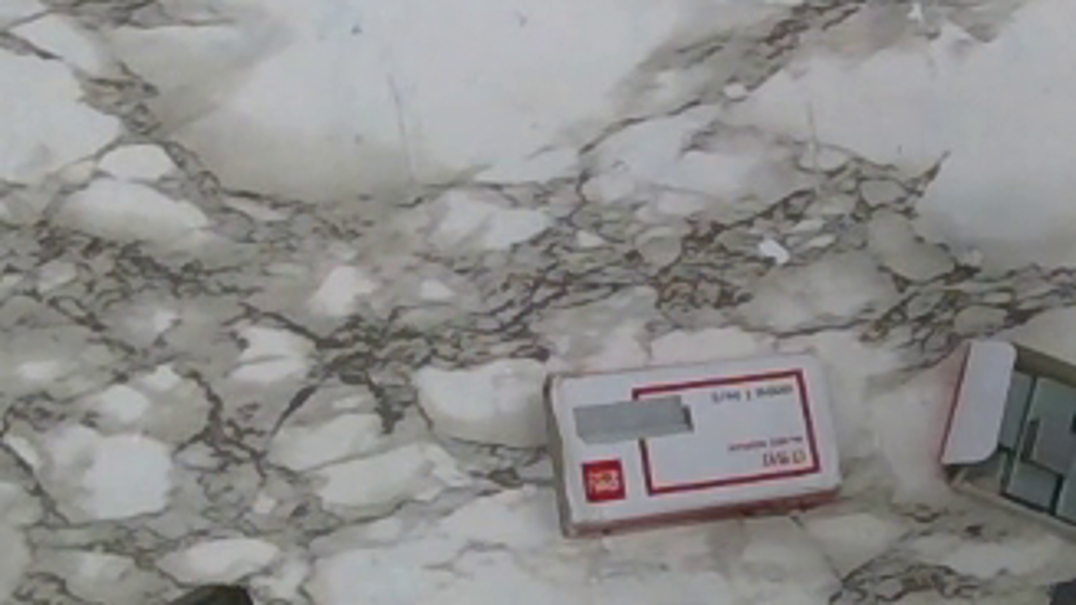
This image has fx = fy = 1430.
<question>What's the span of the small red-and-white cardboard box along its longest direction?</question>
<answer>I'd say 6.7 cm.</answer>
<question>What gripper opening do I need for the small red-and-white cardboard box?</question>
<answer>Approximately 3.6 cm.</answer>
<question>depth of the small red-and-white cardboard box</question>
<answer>Roughly 34.6 cm from the viewpoint.</answer>
